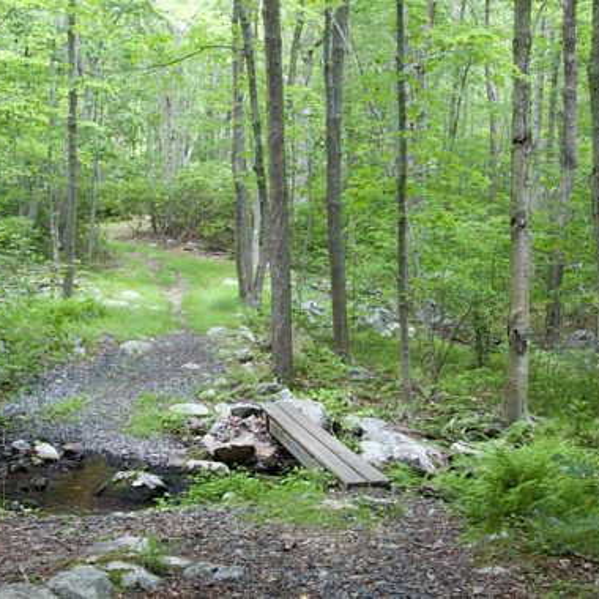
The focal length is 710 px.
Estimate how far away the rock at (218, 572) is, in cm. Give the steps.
Endpoints: (183, 570), (245, 575)
Real span ≈ 35.5 cm
Apparent span = √((245 - 183)² + (575 - 570)²) = 62 px
Depth = focal length · real span / apparent span = 710 · 35.5 / 62 = 406.5 cm
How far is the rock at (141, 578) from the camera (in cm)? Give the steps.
Endpoints: (120, 576), (162, 580)
Real span ≈ 22.3 cm
Apparent span = √((162 - 120)² + (580 - 576)²) = 42 px
Depth = focal length · real span / apparent span = 710 · 22.3 / 42 = 377.0 cm
